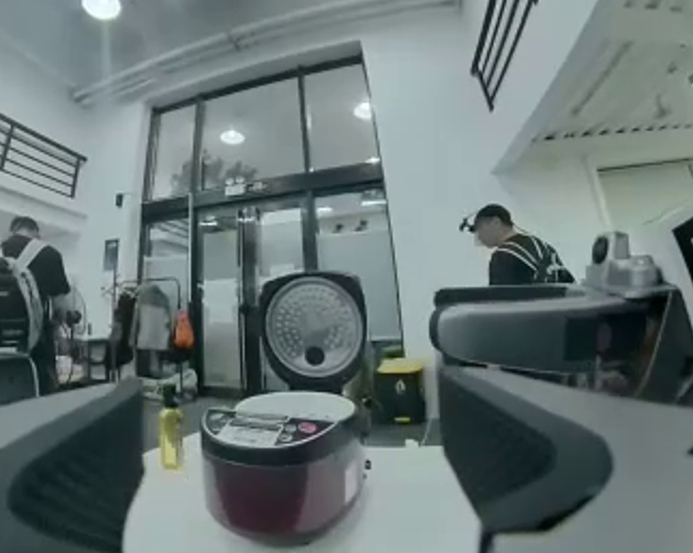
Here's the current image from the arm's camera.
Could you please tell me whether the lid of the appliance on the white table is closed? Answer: No, the lid is open.
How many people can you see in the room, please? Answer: Two people.
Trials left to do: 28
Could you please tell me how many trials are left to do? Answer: There are 28 trials left to do.
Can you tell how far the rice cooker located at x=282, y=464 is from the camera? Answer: Around 0.41 metres.
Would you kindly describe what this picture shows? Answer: A rice cooker sits on a white table between gripper jaws in a bright, high-ceilinged room, with people and tall glass doors in the background.
